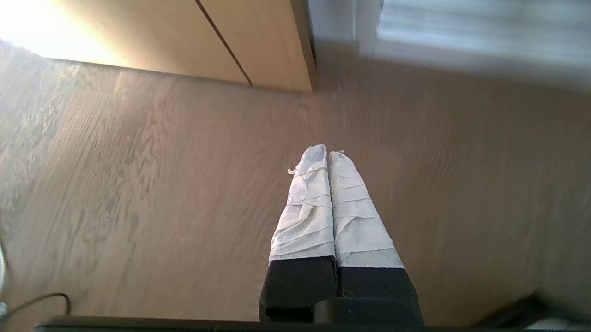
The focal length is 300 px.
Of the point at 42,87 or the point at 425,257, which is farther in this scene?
the point at 42,87

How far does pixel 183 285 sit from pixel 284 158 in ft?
1.192

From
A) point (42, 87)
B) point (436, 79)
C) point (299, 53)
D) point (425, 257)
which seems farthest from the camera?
point (42, 87)

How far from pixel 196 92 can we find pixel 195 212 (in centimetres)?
30.3

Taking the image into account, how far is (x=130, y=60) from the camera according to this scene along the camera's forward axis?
0.747 m

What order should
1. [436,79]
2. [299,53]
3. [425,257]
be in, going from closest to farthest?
[299,53] → [425,257] → [436,79]

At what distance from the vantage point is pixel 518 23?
621 millimetres

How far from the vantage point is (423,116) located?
682 mm

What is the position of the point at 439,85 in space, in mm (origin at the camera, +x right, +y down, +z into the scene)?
(331, -195, 691)

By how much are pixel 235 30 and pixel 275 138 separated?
26.1 cm

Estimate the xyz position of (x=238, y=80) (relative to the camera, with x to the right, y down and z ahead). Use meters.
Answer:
(-0.138, -0.219, 0.727)

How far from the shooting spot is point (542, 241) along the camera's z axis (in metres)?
0.600

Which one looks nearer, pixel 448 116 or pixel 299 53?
pixel 299 53

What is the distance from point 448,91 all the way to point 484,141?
5.29 inches

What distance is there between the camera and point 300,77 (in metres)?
0.650

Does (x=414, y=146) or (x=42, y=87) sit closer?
(x=414, y=146)

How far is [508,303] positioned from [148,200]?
0.806 meters

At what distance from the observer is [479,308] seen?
0.591 m

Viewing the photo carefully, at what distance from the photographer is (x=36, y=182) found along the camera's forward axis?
0.783 m

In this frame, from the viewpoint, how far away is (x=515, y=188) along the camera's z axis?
2.053ft

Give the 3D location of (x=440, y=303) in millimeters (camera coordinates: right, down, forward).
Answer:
(291, 265, 603)

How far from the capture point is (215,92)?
761 millimetres

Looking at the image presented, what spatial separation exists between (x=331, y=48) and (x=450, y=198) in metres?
0.426
